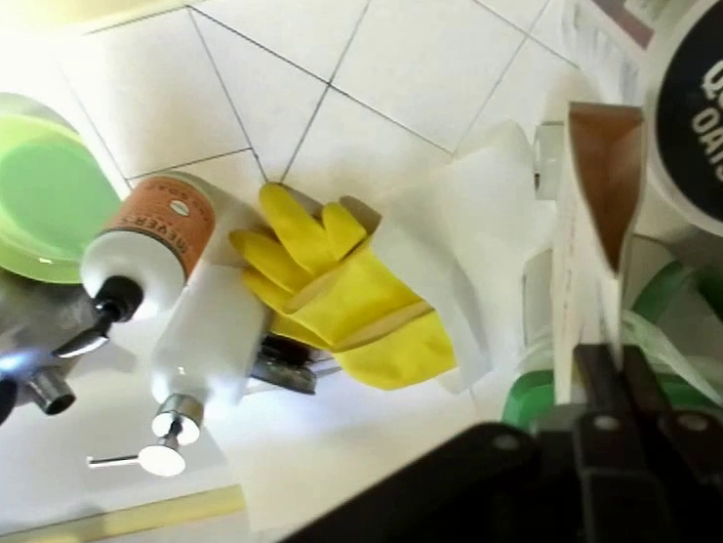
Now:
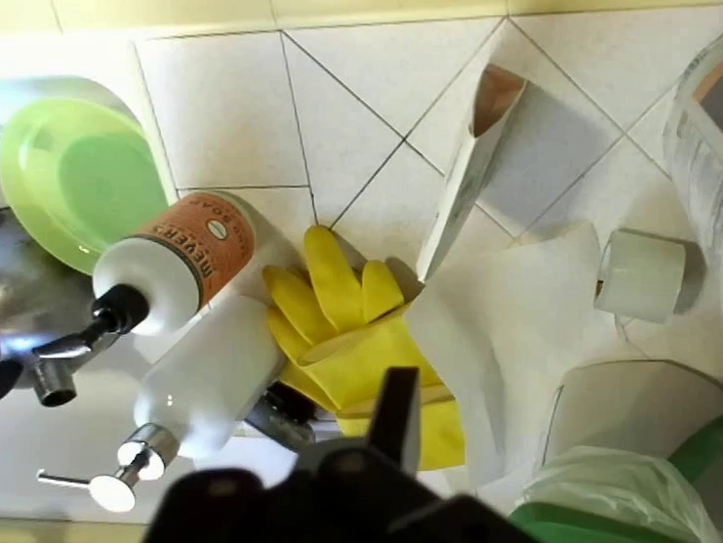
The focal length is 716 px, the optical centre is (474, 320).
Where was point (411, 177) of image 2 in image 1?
[344, 118]
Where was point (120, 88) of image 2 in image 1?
[43, 93]
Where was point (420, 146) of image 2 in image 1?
[345, 88]
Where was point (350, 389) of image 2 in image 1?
[337, 324]
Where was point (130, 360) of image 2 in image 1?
[112, 356]
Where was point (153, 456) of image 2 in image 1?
[186, 421]
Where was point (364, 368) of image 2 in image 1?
[345, 303]
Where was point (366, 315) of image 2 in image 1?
[335, 255]
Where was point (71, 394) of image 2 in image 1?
[71, 397]
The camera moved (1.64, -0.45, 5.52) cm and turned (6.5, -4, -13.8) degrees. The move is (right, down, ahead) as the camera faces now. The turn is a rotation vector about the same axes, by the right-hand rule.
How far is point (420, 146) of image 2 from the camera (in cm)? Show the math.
In image 1: (345, 88)
Lens distortion: small
Corrected for the turn = (345, 88) rotated by (-6.5, 4, 13.8) degrees = (446, 159)
Disparity in x = 446 - 420 = 26 px
Pixels from centre = 446 - 474 = -28 px
Depth = (focal length · move right - pixels from centre · move ahead) / disparity = (716 · 1.64 - (-28) · 5.52) / 26 = (1174.24 - (-154.56)) / 26 = 1328.8 / 26 = 51.1 cm
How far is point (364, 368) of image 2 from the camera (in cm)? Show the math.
In image 1: (345, 303)
Lens distortion: small
Corrected for the turn = (345, 303) rotated by (-6.5, 4, 13.8) degrees = (393, 359)
Disparity in x = 393 - 364 = 29 px
Pixels from centre = 393 - 474 = -81 px
Depth = (focal length · move right - pixels from centre · move ahead) / disparity = (716 · 1.64 - (-81) · 5.52) / 29 = (1174.24 - (-447.12)) / 29 = 1621.36 / 29 = 55.9 cm
